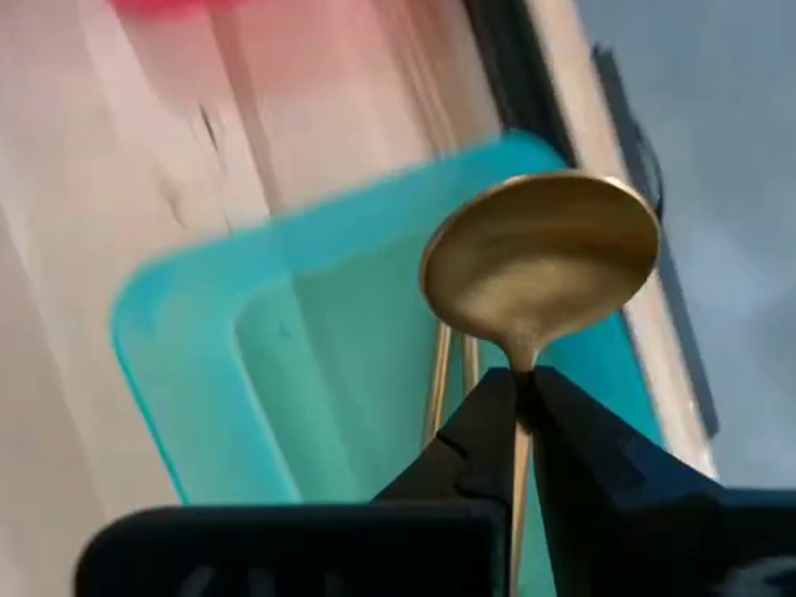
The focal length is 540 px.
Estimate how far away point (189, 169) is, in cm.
20.1
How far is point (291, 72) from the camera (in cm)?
20.6
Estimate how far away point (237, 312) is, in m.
0.202
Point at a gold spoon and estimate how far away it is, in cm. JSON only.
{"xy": [541, 264], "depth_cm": 10.4}
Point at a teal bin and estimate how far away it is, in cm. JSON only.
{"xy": [194, 365], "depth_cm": 20.0}
